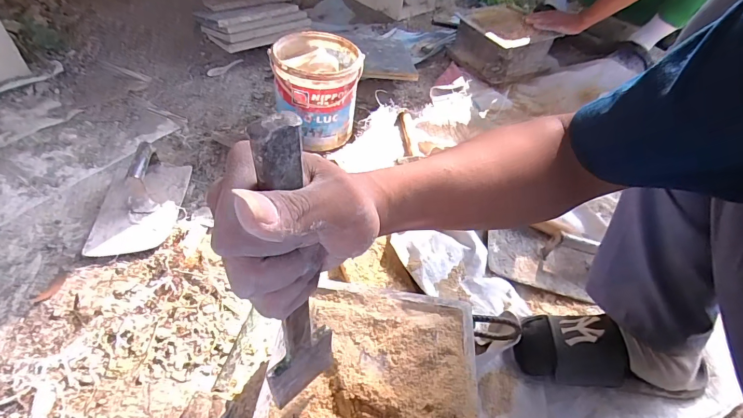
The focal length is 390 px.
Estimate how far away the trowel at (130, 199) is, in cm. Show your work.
Endpoints: (148, 142), (97, 256)
Real span ≈ 22.7 cm
Span in the image = √((148 - 97)² + (256 - 142)²) = 125 px
Depth = focal length × real span / span in the image = 390 × 22.7 / 125 = 70.8 cm
